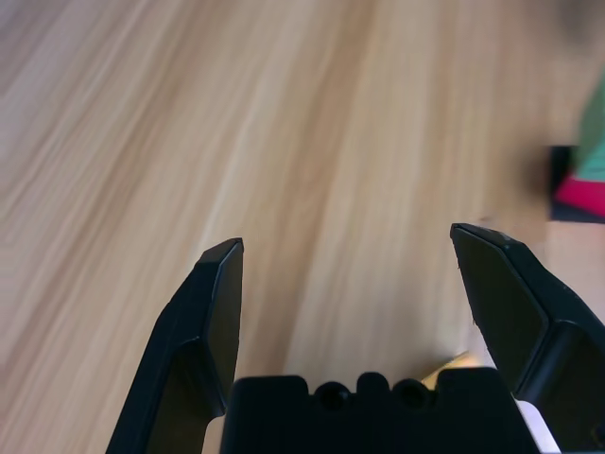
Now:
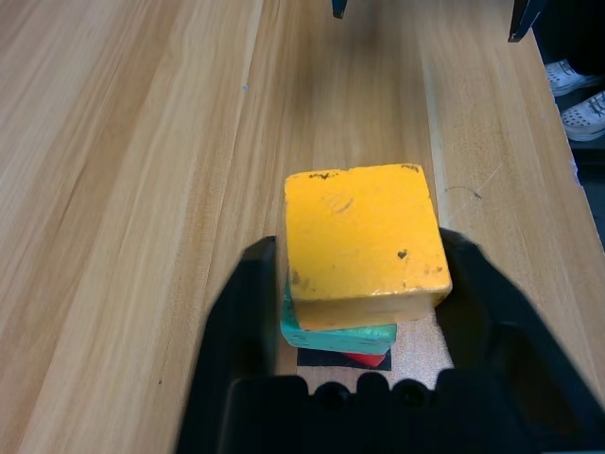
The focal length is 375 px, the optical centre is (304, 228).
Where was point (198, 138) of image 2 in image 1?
[429, 41]
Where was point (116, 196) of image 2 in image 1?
[360, 90]
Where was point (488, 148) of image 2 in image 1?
out of view
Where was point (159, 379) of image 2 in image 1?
[417, 226]
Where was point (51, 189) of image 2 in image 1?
[303, 87]
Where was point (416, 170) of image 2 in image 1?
out of view
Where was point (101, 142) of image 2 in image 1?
[340, 49]
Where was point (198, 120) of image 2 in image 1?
[427, 26]
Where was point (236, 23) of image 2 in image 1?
out of view
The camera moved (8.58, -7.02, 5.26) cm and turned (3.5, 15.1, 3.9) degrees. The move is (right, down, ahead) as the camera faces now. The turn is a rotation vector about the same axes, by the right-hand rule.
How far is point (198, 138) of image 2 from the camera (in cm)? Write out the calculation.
In image 1: (429, 41)
Lens distortion: small
Corrected for the turn = (429, 41) rotated by (-3.5, -15.1, -3.9) degrees = (313, 72)
Shift in x = 313 - 198 = 115 px
Pixels from centre = 313 - 304 = 9 px
Depth = (focal length · move right - pixels from centre · move ahead) / shift = (375 · 8.58 - 9 · 5.26) / 115 = (3217.5 - 47.34) / 115 = 3170.16 / 115 = 27.6 cm
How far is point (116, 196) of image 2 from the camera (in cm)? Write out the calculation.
In image 1: (360, 90)
Lens distortion: small
Corrected for the turn = (360, 90) rotated by (-3.5, -15.1, -3.9) degrees = (252, 116)
Shift in x = 252 - 116 = 136 px
Pixels from centre = 252 - 304 = -52 px
Depth = (focal length · move right - pixels from centre · move ahead) / shift = (375 · 8.58 - (-52) · 5.26) / 136 = (3217.5 - (-273.52)) / 136 = 3491.02 / 136 = 25.7 cm
